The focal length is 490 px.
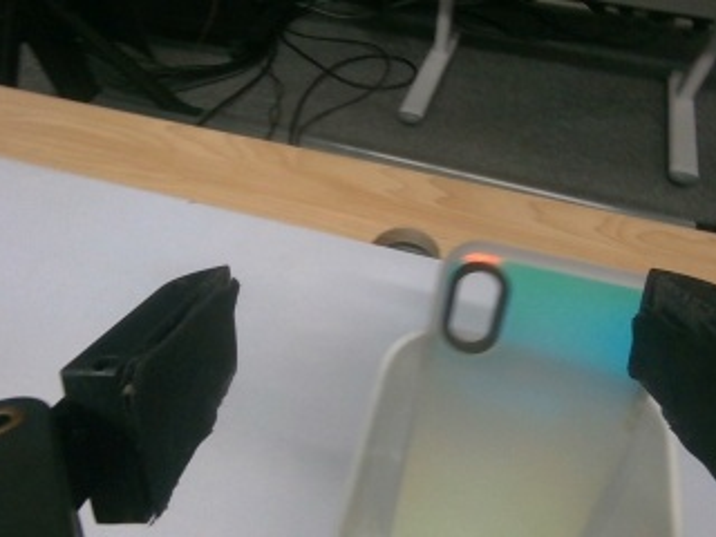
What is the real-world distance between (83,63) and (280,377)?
1500 mm

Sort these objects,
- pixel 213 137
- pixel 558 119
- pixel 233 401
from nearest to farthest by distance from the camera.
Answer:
pixel 233 401 → pixel 213 137 → pixel 558 119

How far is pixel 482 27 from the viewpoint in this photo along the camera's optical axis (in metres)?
1.709

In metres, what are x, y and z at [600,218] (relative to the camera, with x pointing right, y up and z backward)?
(0.185, 0.038, -0.360)

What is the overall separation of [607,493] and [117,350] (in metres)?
0.167

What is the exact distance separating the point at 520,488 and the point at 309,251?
19.7cm

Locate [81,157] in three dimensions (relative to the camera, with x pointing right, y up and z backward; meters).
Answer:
(-0.226, 0.091, -0.409)

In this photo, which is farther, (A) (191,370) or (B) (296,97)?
(B) (296,97)

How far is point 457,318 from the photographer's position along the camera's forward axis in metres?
0.164

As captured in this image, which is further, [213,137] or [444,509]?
[213,137]

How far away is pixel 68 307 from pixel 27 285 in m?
0.034

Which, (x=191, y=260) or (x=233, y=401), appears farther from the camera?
(x=191, y=260)

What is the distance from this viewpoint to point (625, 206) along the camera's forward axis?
1209 mm

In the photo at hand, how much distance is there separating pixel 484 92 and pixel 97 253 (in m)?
1.403

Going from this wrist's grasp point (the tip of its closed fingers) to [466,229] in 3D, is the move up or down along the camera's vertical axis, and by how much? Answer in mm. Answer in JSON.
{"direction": "up", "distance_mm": 35}

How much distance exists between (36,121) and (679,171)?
137.2 cm

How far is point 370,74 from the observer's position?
5.090 feet

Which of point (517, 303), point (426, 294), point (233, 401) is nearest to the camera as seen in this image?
point (517, 303)

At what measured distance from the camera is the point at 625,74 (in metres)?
1.532

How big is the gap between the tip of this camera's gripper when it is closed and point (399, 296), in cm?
18.8

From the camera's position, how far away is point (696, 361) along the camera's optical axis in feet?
0.244

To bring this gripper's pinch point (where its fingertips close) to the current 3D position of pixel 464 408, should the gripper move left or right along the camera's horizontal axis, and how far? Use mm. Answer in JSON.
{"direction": "right", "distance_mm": 22}

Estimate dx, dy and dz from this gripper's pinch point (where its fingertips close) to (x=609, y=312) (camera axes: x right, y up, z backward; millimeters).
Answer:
(61, -7, -30)

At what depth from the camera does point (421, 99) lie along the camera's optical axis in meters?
1.416

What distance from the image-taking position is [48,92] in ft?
4.824

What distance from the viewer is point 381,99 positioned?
1.477 m

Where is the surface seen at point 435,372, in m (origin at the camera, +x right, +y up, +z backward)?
(0.027, -0.036, -0.168)
